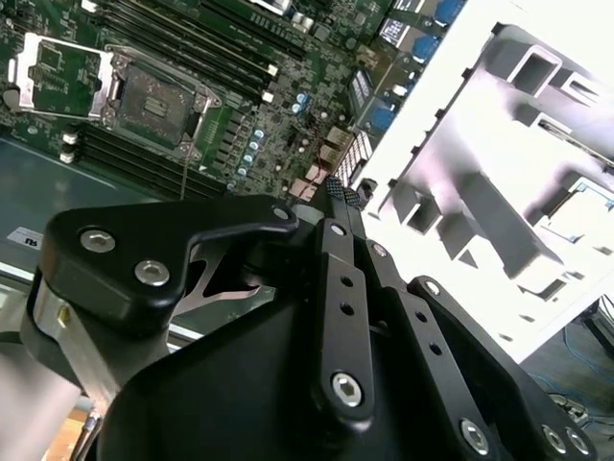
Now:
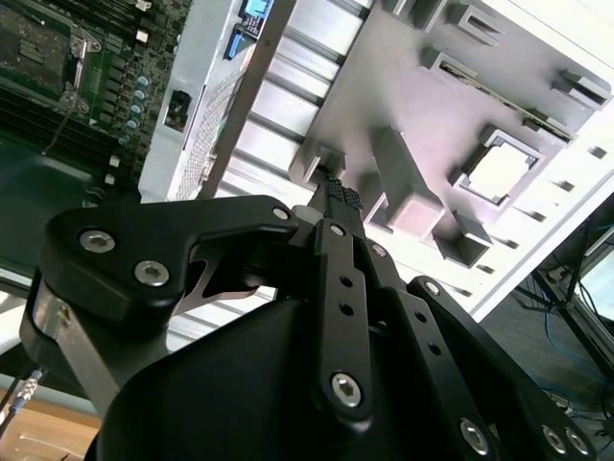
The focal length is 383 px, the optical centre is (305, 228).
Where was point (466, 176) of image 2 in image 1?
[547, 217]
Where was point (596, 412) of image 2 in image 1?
[611, 417]
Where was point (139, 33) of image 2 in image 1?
[266, 94]
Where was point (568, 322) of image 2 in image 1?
[594, 332]
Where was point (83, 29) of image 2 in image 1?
[207, 87]
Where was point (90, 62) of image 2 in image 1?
[209, 116]
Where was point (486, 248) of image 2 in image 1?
[564, 283]
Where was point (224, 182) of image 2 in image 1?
hidden
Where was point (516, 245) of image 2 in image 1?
[582, 276]
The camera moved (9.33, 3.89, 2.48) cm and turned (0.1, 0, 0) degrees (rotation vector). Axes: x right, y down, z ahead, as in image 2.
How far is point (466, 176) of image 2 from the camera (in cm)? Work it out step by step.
Same point in image 1: (547, 217)
Lens distortion: small
With the camera's turn undone = (547, 217) rotated by (-0.1, 0, 0) degrees = (547, 218)
Parallax in x = 547 - 466 = 81 px
Pixels from centre = 547 - 305 = 242 px
Depth = (focal length * move right - pixels from centre * move ahead) / parallax = (383 * 9.33 - 242 * 2.48) / 81 = (3573.39 - 600.16) / 81 = 2973.23 / 81 = 36.7 cm
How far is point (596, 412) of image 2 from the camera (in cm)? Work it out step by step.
Same point in image 1: (611, 417)
Lens distortion: small
With the camera's turn undone = (611, 417) rotated by (-0.1, 0, 0) degrees = (611, 418)
Parallax in x = 611 - 596 = 15 px
Pixels from centre = 611 - 305 = 306 px
Depth = (focal length * move right - pixels from centre * move ahead) / parallax = (383 * 9.33 - 306 * 2.48) / 15 = (3573.39 - 758.88) / 15 = 2814.51 / 15 = 187.6 cm
